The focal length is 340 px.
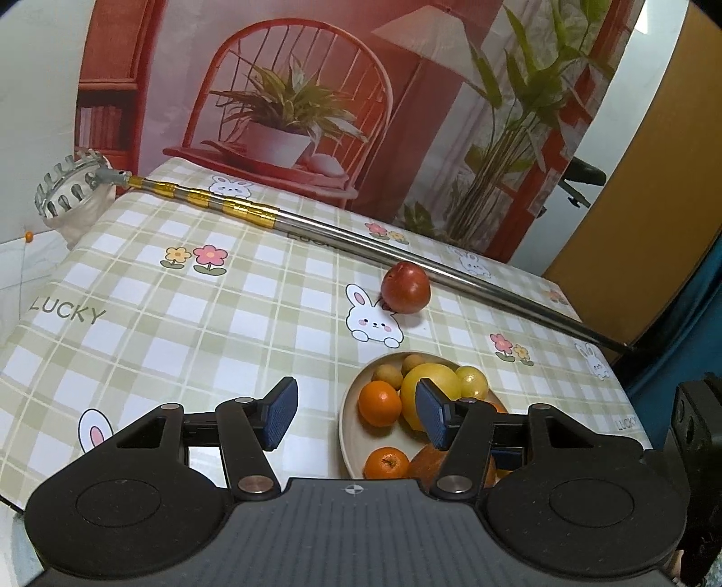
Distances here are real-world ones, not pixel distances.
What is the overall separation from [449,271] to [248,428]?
449 millimetres

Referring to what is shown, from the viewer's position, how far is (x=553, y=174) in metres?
0.739

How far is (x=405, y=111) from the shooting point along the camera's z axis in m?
0.623

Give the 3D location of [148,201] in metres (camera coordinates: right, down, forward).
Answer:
(-0.290, -0.144, 0.392)

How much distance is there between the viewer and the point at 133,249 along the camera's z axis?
1.049ft

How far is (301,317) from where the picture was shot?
35.0cm

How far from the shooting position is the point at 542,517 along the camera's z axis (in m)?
0.046

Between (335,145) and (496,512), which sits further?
(335,145)

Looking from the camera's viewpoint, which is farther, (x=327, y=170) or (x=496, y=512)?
(x=327, y=170)

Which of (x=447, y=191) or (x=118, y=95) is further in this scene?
(x=447, y=191)

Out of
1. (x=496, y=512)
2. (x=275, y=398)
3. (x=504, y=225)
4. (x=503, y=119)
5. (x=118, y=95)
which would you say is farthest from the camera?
(x=504, y=225)

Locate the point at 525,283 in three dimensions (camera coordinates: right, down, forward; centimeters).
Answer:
(35.7, -4.4, 65.1)

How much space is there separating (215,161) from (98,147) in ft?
1.017

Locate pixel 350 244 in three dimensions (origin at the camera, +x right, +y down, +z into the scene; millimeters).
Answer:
(-8, -83, 461)

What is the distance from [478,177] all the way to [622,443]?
0.793 m

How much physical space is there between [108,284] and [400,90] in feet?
2.047

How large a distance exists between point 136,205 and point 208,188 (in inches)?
4.90

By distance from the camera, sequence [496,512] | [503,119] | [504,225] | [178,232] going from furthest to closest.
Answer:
[504,225] → [503,119] → [178,232] → [496,512]

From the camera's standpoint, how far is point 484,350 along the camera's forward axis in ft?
1.397

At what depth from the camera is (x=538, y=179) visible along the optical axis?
0.748 m

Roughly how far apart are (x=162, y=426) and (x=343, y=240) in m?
0.399

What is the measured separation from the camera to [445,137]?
0.668 meters

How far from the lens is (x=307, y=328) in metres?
0.341
